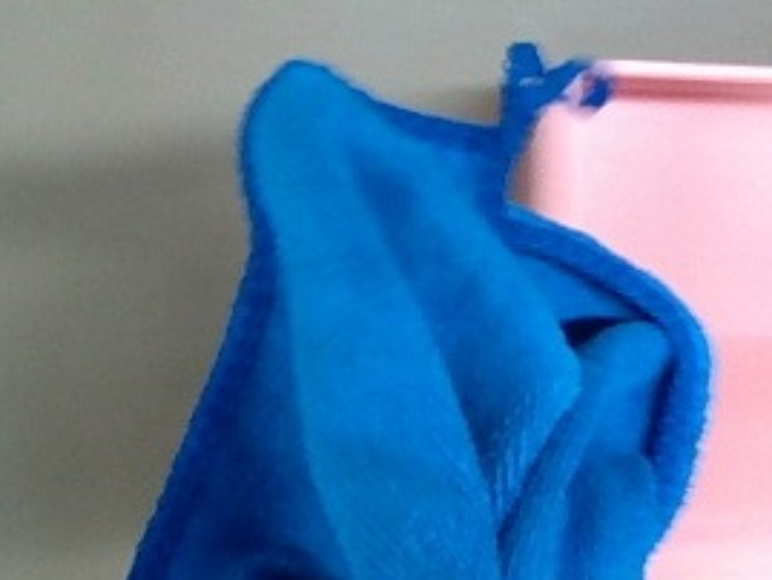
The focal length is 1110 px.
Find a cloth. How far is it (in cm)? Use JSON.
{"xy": [443, 435], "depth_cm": 13.9}
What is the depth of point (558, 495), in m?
0.160
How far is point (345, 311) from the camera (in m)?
0.148
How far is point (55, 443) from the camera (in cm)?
42.3
